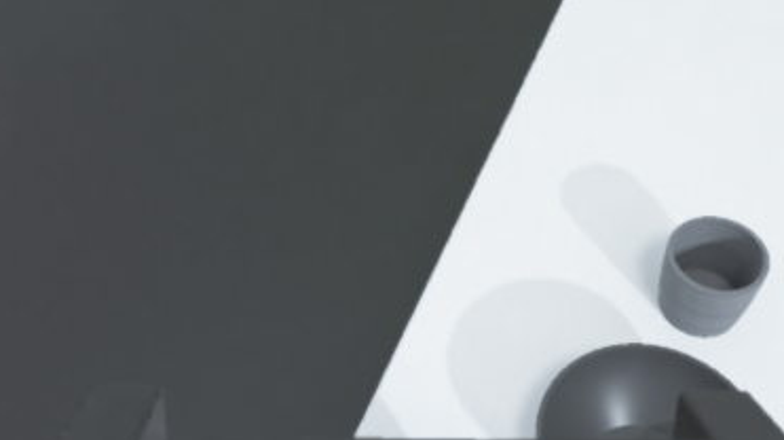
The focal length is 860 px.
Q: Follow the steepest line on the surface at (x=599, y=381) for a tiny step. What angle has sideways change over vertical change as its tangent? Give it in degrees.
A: 34
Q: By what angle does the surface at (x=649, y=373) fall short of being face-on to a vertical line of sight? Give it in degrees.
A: 58
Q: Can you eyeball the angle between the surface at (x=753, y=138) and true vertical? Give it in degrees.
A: 90
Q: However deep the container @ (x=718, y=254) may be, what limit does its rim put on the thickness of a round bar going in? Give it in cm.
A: 4.6
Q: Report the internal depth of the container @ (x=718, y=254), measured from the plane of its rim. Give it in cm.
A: 4.4
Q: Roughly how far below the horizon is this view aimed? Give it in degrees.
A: 52
